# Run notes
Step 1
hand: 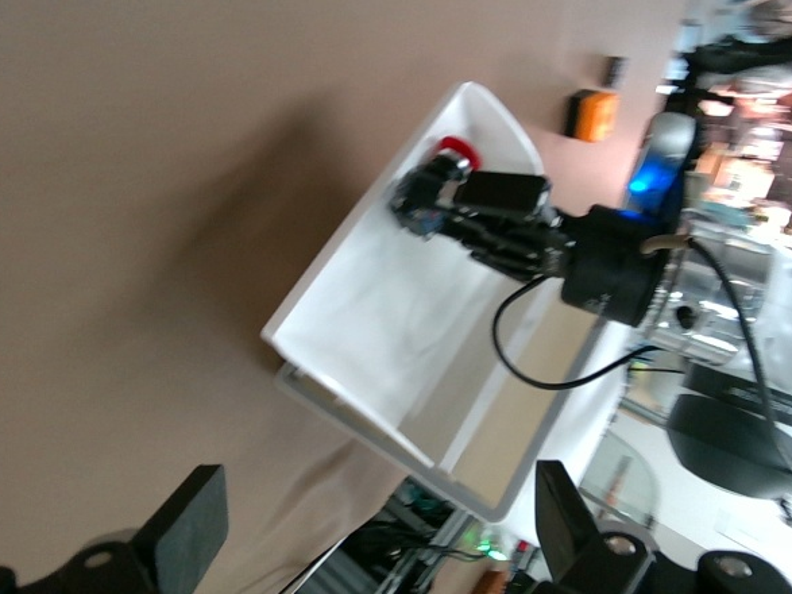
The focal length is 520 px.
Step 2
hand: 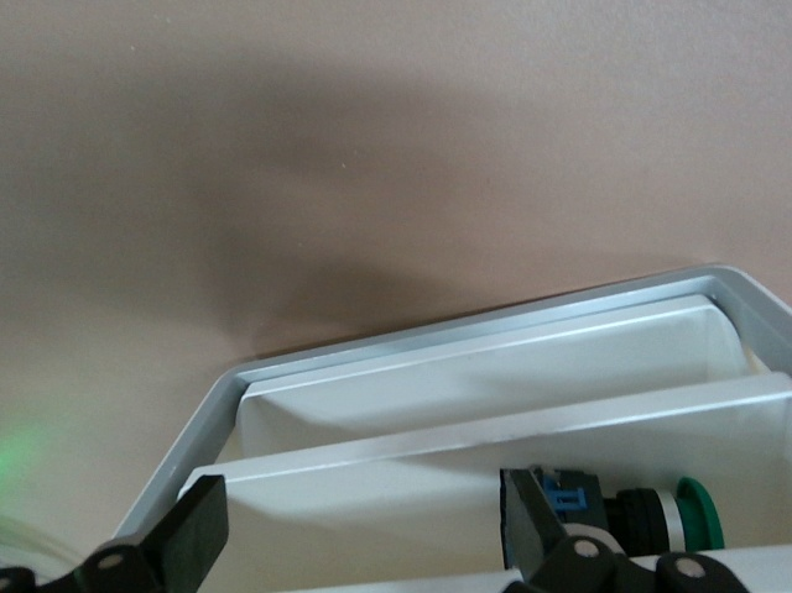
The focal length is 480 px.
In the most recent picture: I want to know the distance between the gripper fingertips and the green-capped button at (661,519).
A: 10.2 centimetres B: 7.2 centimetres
A
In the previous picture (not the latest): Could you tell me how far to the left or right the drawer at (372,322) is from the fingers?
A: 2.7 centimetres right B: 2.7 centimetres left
B
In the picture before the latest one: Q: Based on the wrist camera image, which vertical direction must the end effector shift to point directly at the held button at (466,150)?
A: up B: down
A
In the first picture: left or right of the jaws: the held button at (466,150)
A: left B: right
B
